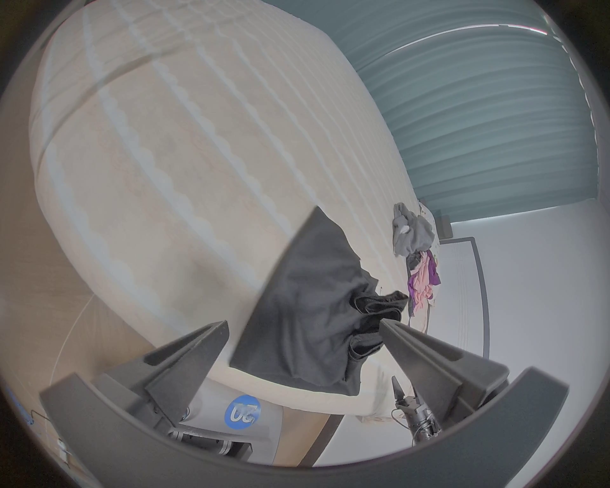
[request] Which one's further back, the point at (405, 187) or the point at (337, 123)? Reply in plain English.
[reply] The point at (405, 187) lies farther out.
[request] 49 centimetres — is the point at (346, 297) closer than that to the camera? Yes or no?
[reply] Yes
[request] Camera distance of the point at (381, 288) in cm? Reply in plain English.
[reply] Roughly 39.4 centimetres.
